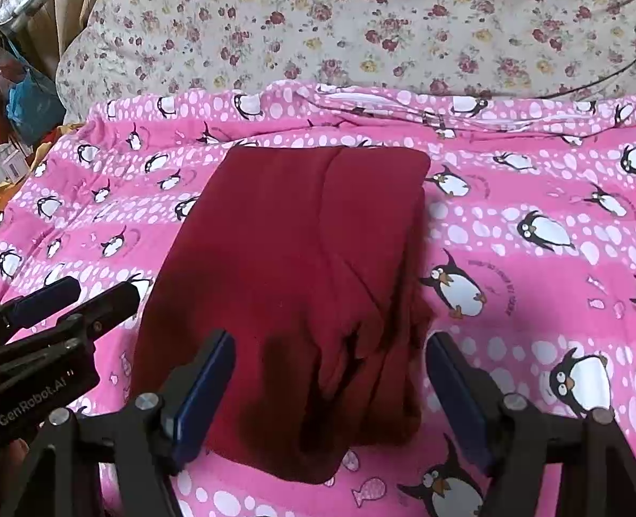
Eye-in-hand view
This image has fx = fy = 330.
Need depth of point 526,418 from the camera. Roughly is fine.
Estimated at 6 cm.
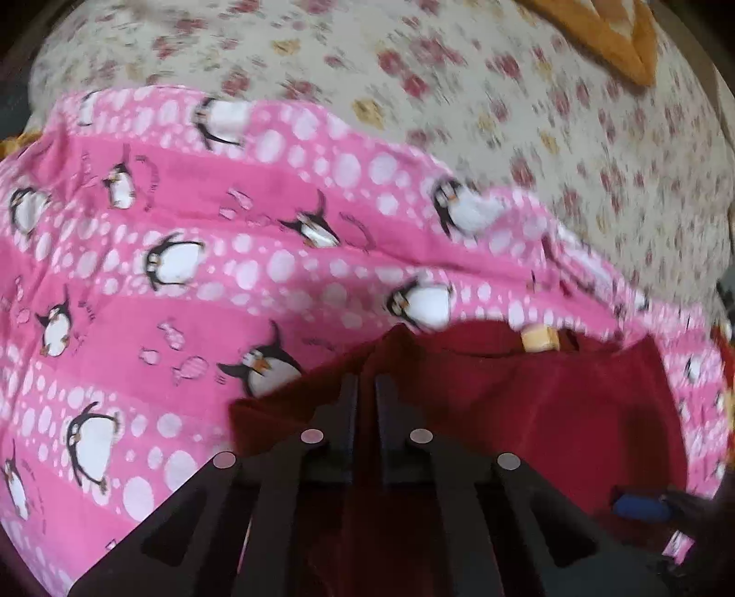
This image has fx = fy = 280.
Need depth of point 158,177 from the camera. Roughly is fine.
Estimated at 16 cm.
